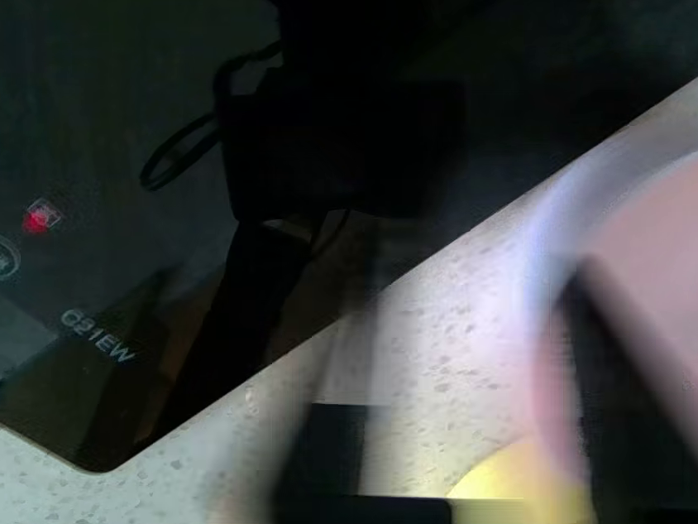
i need the depth for point (491, 384)
(in mm) Tell me briefly.
About 188 mm from the camera.
Give me the depth of point (154, 236). (in mm) Tell me briefly.
Maybe 145 mm.
I want to know how far point (154, 236) is from point (226, 233). (in mm) Tell me briefly.
Just about 18 mm.
Range to point (397, 367), in mm? Tell me briefly.
Depth: 181 mm.
How much is the distance from point (324, 309) to point (397, 367), in mm? Tell me briefly.
Close to 37 mm.
Please report the distance between the lens and point (505, 281). (in mm) Tell me briefly.
Roughly 167 mm from the viewpoint.
So how far away from us is point (55, 420) in this picture, in mm? Tell me briefly.
Maybe 171 mm.
How far is point (226, 233) from where the picture was taken, in mm? Tell me briefly.
147 mm.
